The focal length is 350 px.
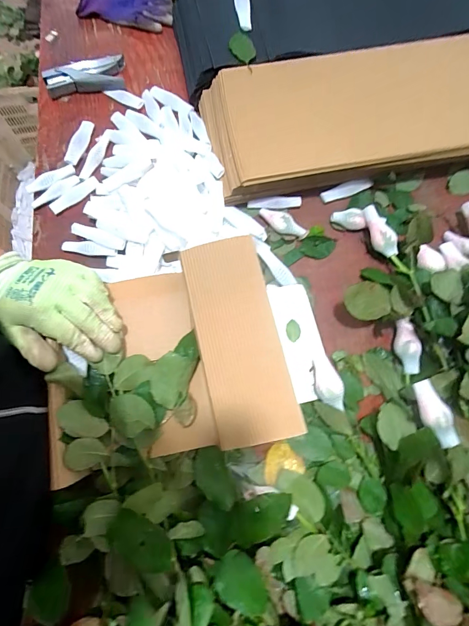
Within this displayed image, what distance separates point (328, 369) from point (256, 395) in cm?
19.1

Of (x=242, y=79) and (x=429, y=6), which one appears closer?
(x=242, y=79)

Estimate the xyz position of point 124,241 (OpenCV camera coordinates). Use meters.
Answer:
(-0.175, -0.113, 0.533)

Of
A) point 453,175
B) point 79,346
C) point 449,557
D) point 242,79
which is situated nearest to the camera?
point 79,346

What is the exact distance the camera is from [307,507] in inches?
17.29

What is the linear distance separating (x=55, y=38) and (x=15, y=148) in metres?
0.90

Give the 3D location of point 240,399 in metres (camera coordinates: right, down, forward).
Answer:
(0.005, 0.085, 0.349)

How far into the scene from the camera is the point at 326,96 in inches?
25.26

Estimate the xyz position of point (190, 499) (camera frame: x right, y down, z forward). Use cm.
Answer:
(-4.8, 20.0, 37.8)

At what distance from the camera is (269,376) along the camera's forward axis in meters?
0.35

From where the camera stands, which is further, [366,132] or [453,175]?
[366,132]

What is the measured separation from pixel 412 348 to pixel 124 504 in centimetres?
42.5

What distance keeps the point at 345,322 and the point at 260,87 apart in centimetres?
42.7

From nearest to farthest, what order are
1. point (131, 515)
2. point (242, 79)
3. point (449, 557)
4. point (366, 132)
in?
point (131, 515), point (449, 557), point (242, 79), point (366, 132)

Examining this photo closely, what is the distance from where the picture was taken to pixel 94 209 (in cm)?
55.2

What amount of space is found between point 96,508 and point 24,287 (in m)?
0.22

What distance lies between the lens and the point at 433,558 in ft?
1.39

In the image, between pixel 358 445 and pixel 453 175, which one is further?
pixel 453 175

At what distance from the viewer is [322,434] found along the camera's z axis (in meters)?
0.50

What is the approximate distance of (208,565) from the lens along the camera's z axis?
36.2cm

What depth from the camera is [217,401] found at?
35.5 centimetres

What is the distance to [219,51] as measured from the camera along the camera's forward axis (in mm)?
577

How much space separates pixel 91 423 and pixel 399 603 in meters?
0.40
